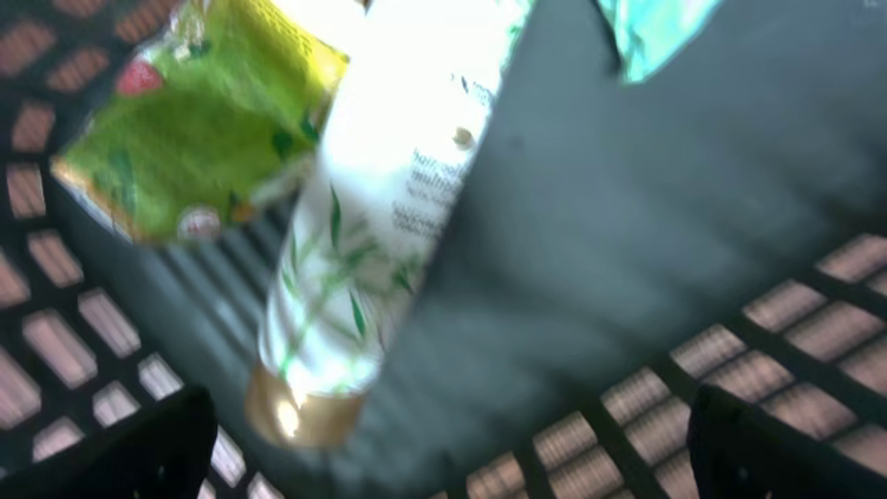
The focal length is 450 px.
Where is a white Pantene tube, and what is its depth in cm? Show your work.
Position in the image: (430, 57)
Edge pixels: (306, 185), (440, 234)
Size in pixels = √((440 - 306)² + (234 - 185)²) = 143 px
Physical size ≈ 5.0 cm
Distance = focal length × physical size / size in pixels = 450 × 5.0 / 143 = 15.7 cm
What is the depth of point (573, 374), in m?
0.217
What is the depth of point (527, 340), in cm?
21.4
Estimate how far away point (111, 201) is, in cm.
14.3
